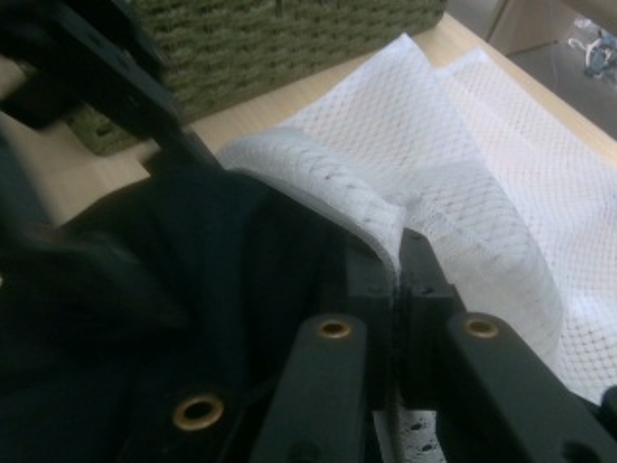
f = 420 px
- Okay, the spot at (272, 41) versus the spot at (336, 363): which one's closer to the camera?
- The spot at (336, 363)
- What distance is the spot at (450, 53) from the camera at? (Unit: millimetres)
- ~400 mm
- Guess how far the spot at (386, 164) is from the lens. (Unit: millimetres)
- ~260 mm
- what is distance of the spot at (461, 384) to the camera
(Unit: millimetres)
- ~62 mm
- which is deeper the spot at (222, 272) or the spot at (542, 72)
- The spot at (542, 72)
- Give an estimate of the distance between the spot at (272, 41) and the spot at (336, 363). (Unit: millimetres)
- ~279 mm
